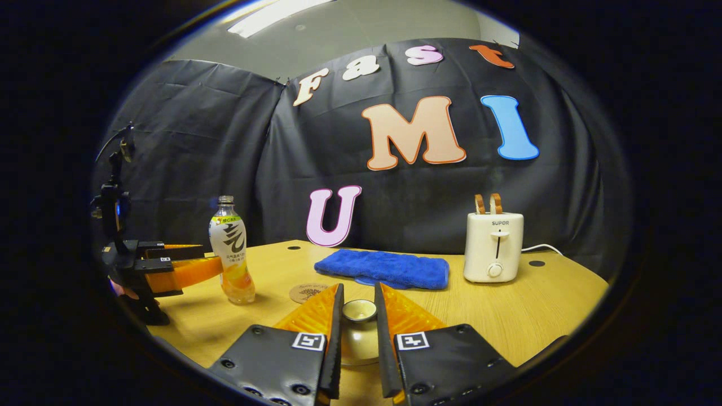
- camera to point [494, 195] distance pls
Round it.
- It's about 37 centimetres away.
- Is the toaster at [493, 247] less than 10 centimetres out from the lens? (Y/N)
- N
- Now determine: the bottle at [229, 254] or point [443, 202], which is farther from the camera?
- Point [443, 202], I'd say.
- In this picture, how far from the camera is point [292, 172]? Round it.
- It's about 89 centimetres away.
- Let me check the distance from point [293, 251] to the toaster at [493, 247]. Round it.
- I get 66 centimetres.
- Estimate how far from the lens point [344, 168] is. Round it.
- 78 centimetres.
